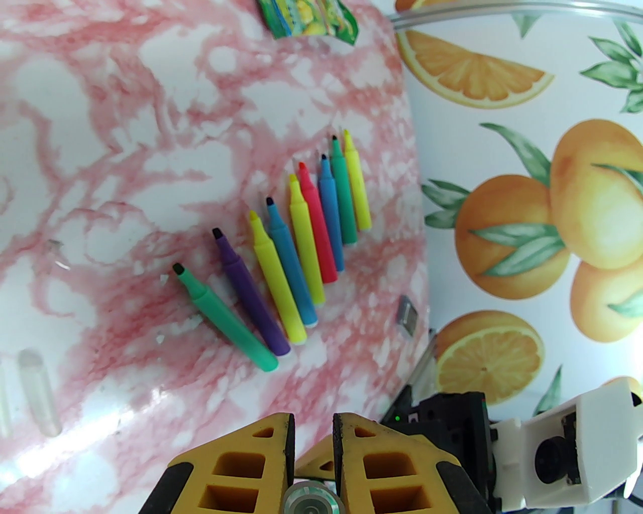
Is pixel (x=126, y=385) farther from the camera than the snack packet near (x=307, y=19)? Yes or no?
no
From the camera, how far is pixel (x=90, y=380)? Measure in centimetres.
I'd estimate 14.7 cm.
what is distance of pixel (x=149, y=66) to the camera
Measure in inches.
6.7 in.
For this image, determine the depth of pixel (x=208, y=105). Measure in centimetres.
Close to 21.5 cm.
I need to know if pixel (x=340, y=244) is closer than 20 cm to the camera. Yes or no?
no
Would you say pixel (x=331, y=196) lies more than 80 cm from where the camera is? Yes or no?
no
